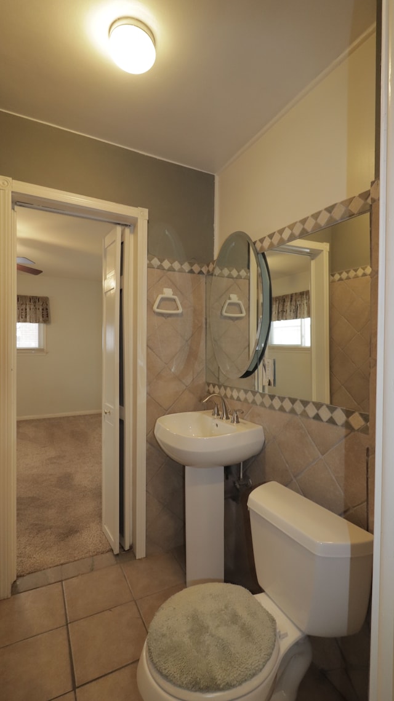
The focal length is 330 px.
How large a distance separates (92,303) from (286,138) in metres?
5.06

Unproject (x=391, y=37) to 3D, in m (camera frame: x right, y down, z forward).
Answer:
(0.32, -0.51, 0.54)

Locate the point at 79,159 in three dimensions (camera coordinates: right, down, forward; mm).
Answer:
(-661, -1071, 1847)

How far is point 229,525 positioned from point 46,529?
1364mm

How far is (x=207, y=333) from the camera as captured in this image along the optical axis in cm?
224

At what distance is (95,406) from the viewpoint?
6.18m

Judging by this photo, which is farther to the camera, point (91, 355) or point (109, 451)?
point (91, 355)

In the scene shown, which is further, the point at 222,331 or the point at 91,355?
the point at 91,355

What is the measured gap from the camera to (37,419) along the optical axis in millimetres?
5648

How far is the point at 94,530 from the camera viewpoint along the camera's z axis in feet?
7.75

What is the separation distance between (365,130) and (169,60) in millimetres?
846

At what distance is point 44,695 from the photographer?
126 centimetres

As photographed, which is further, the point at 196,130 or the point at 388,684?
the point at 196,130

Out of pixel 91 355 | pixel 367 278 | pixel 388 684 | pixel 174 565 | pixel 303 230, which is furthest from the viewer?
pixel 91 355

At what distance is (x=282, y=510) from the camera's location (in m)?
1.20

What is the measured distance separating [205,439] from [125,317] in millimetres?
957

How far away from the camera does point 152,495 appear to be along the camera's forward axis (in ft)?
6.85

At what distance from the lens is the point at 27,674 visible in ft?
4.41

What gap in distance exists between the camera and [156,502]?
210cm

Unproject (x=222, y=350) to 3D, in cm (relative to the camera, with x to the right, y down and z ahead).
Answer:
(16, 0, 209)

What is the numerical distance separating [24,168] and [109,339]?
1.05m

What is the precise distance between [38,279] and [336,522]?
19.3 ft

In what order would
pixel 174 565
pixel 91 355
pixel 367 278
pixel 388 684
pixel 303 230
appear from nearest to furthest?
pixel 388 684 → pixel 367 278 → pixel 303 230 → pixel 174 565 → pixel 91 355
